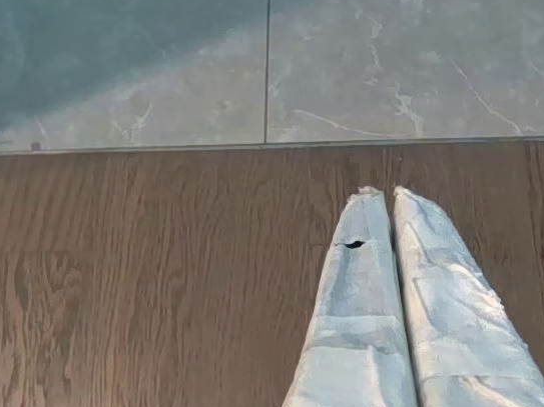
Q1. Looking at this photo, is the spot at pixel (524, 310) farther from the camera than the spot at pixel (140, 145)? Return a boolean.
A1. False

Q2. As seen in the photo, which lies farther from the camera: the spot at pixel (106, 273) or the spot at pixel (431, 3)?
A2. spot at pixel (431, 3)

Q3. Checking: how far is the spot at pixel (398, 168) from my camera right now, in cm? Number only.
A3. 77.6

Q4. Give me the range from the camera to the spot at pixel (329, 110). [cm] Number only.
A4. 81.8

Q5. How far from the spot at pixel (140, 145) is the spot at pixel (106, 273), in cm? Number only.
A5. 16.7

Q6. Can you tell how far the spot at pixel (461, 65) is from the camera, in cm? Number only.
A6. 82.6

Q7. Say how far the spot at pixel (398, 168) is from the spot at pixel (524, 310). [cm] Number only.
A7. 22.0

